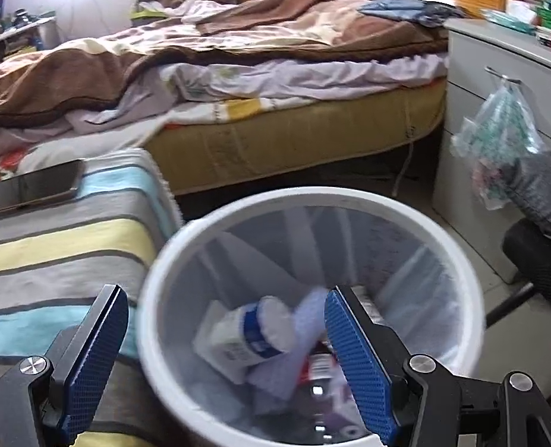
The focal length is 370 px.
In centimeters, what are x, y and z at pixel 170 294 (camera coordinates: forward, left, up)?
(26.5, 7.8, -5.4)

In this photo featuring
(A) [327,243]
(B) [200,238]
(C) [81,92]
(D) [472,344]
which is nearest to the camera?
(D) [472,344]

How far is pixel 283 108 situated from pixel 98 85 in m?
0.48

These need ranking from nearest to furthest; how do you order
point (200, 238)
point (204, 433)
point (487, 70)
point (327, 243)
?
point (204, 433) < point (200, 238) < point (327, 243) < point (487, 70)

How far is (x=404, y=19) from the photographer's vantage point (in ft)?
2.86

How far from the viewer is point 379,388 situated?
77 mm

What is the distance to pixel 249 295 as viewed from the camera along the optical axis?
0.35 metres

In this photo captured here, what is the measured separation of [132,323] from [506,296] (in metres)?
0.90

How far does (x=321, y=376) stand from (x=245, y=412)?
0.232 feet

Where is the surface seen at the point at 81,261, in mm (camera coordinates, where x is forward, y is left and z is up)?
(278, 162, -34)

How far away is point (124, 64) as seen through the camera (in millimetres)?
878

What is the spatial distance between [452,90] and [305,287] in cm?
73.3

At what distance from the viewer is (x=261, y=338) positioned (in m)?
0.27

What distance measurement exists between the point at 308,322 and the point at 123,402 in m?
0.18

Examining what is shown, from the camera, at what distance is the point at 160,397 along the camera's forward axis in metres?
0.19

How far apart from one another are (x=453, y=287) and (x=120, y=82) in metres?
0.90

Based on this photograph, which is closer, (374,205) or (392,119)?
(374,205)

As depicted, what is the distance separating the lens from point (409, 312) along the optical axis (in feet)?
1.01

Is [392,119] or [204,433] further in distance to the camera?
[392,119]

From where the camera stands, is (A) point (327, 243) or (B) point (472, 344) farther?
(A) point (327, 243)

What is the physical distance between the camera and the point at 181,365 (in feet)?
0.77

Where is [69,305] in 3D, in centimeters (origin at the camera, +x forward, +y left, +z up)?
(24.0, 15.3, -6.5)

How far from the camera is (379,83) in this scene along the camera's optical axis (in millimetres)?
840
